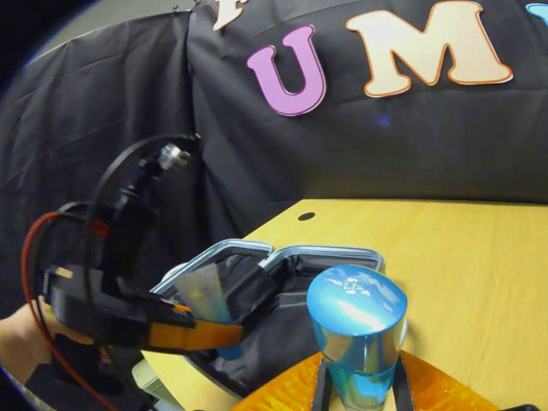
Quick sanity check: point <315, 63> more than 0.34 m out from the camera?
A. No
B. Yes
B.
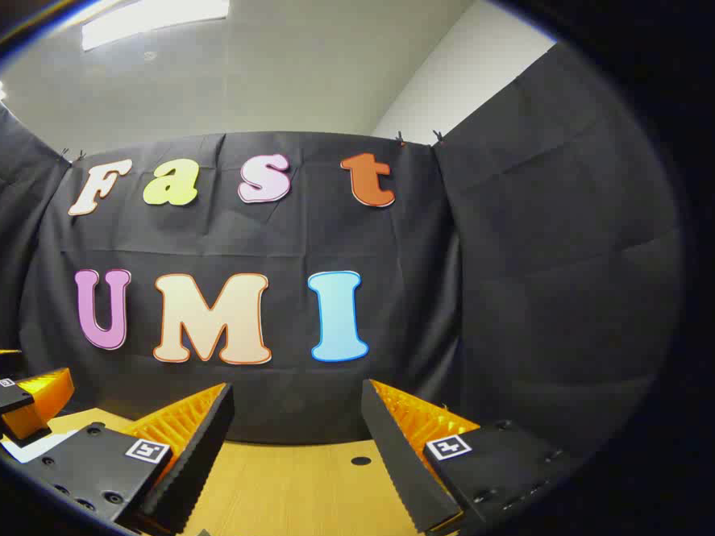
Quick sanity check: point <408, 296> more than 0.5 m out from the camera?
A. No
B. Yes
B.
